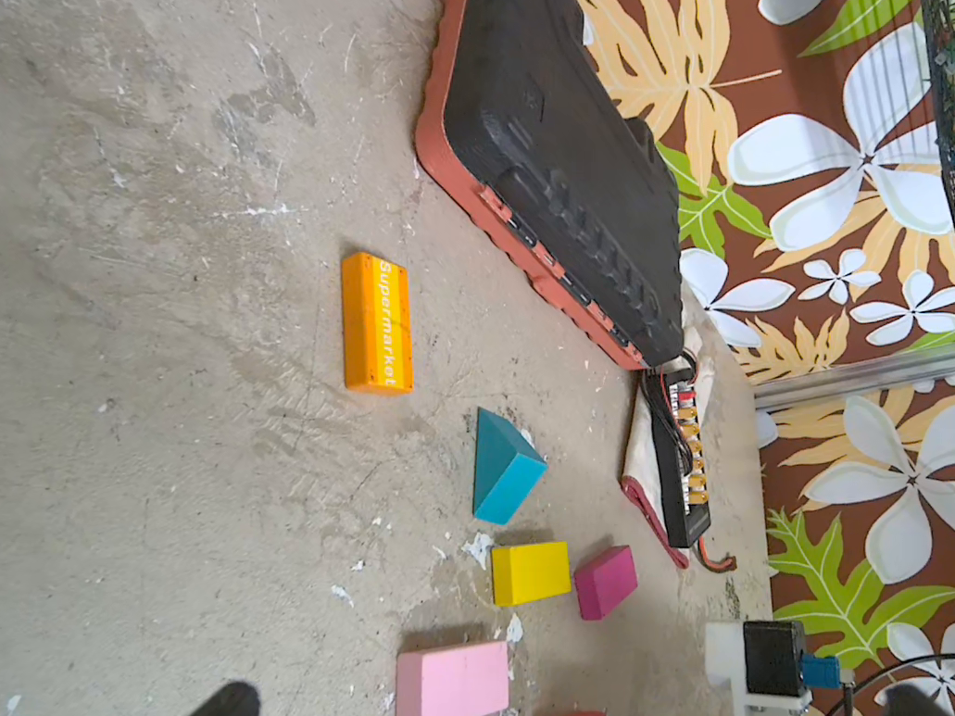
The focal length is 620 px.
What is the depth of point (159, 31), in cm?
23.3
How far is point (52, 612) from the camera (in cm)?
17.2
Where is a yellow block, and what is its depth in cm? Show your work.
Location: (379, 313)
Opposite edges: (376, 258), (380, 393)
Span in pixels = sqrt((380 - 376)^2 + (393 - 258)^2) = 135 px
Real span: about 5.9 cm
Distance = focal length * real span / span in pixels = 620 * 5.9 / 135 = 27.1 cm
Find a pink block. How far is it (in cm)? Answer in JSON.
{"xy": [453, 684], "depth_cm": 27.5}
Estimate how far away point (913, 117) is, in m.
0.593
